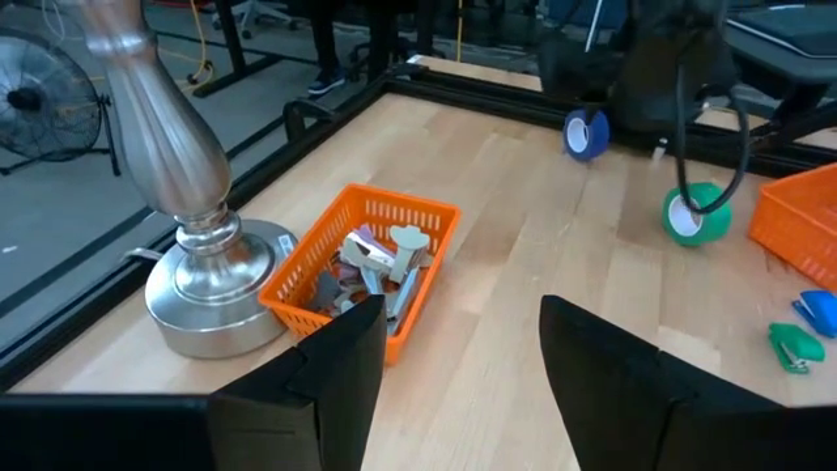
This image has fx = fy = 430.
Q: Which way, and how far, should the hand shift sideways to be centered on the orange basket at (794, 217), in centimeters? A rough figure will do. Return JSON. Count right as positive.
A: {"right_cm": 34}
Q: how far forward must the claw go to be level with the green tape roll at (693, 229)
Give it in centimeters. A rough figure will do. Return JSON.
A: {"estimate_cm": 30}
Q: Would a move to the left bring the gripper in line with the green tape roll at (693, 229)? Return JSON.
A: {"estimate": false}
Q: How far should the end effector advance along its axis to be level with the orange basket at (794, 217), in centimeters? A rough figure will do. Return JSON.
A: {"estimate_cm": 28}
